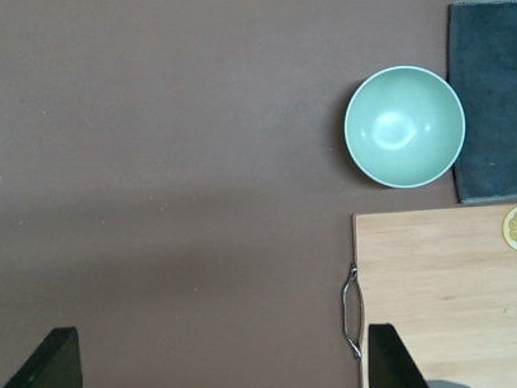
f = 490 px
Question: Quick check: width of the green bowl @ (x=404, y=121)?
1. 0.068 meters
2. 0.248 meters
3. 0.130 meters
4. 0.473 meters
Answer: 3

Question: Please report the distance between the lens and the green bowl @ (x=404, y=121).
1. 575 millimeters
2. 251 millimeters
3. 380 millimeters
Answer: 1

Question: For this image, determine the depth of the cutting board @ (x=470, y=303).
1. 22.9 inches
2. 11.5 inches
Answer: 1

